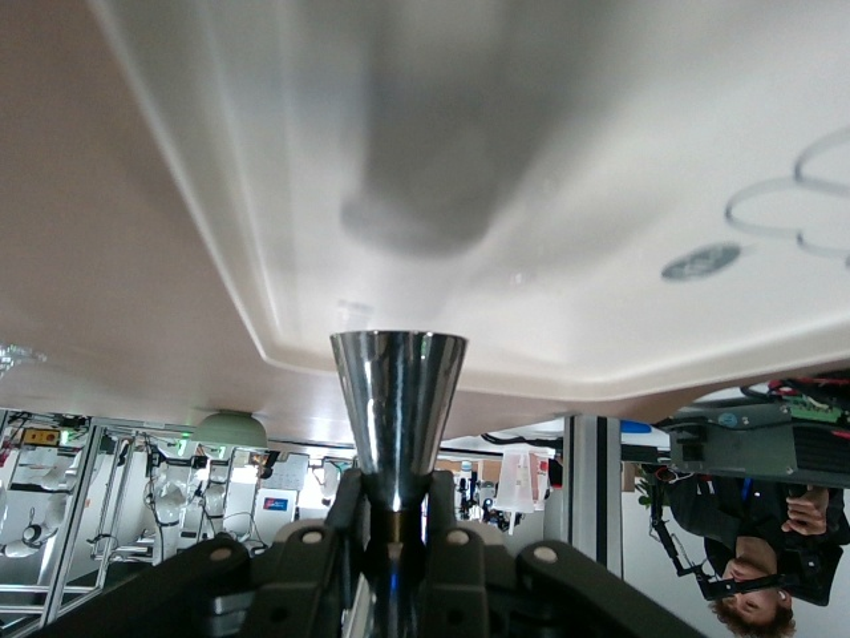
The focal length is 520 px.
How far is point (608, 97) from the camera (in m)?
0.092
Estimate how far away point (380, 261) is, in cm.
17.5
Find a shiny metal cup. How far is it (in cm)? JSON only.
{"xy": [396, 375], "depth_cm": 13.3}
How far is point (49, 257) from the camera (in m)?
0.203
